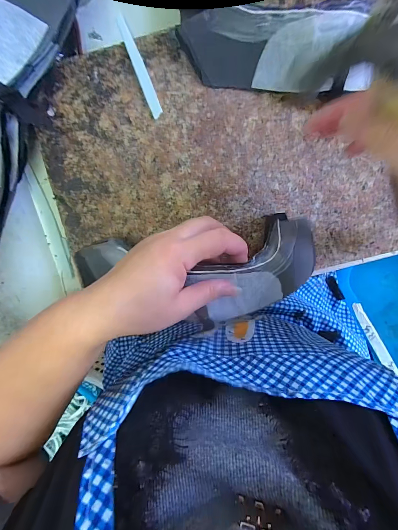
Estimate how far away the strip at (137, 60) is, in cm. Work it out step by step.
Edge pixels: (119, 15), (159, 117)
True span ≈ 12.1 cm
Apparent span = √((159 − 119)² + (117 − 15)²) = 110 px
Focal length ≈ 250 px
Depth = focal length × true span / apparent span = 250 × 12.1 / 110 = 27.5 cm
